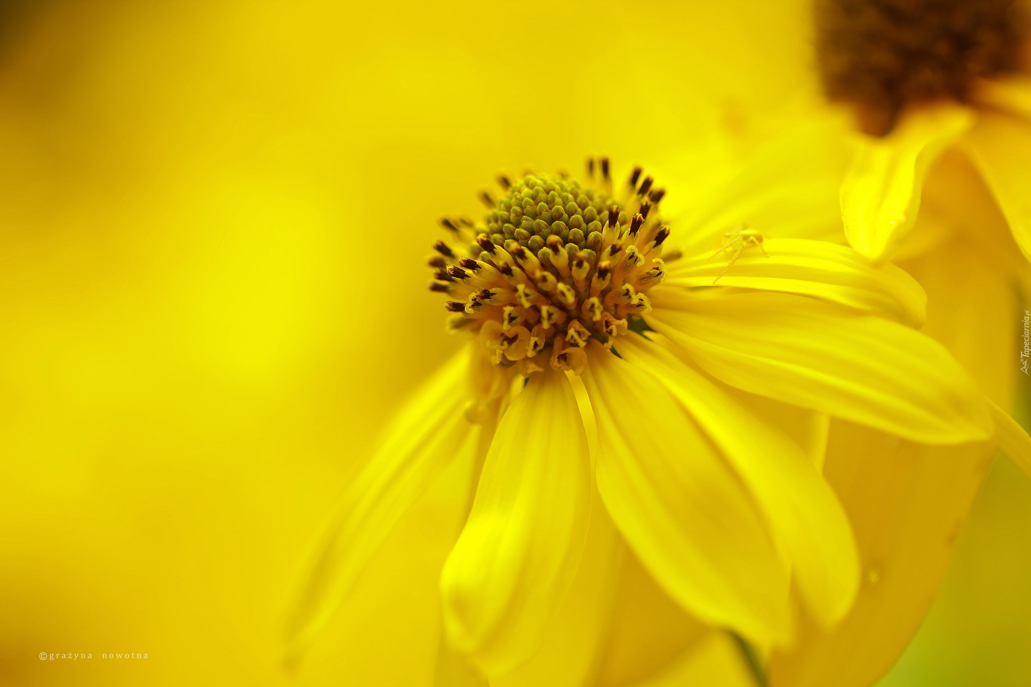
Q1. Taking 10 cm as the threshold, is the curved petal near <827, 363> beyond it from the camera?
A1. No.

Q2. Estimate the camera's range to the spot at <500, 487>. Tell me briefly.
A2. It's 8.1 cm away.

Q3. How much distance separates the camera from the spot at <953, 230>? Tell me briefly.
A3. 10.3 cm, roughly.

